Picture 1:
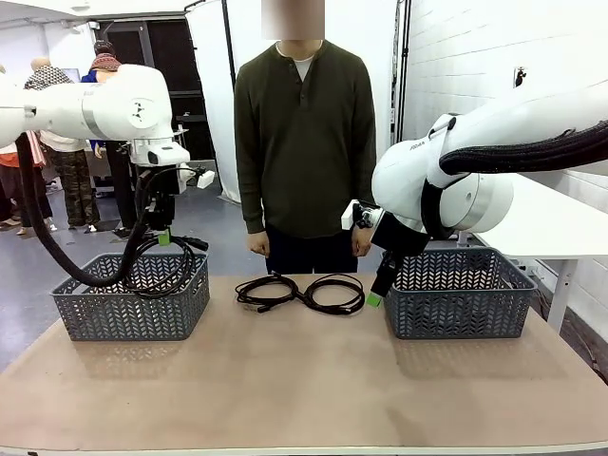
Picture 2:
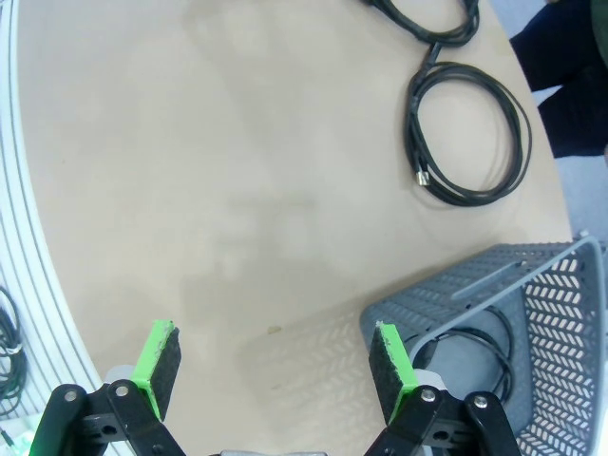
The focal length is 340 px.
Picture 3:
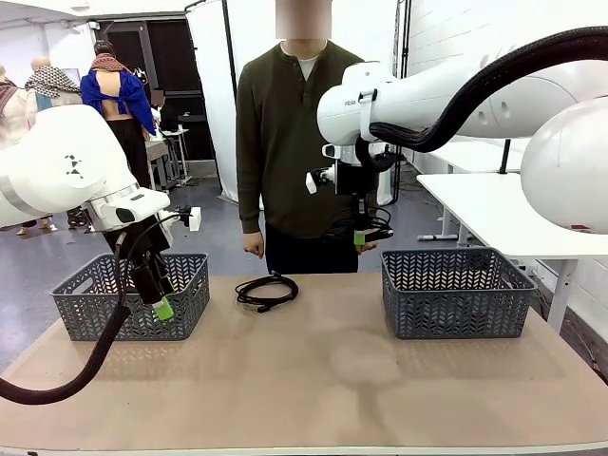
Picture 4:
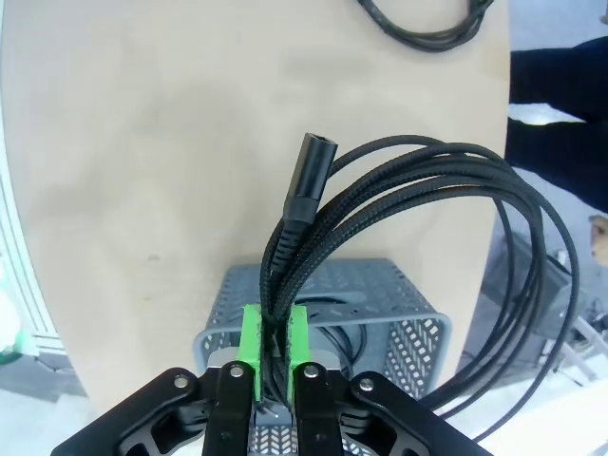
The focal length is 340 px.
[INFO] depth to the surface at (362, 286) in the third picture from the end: 324 mm
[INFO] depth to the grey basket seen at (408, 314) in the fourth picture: 272 mm
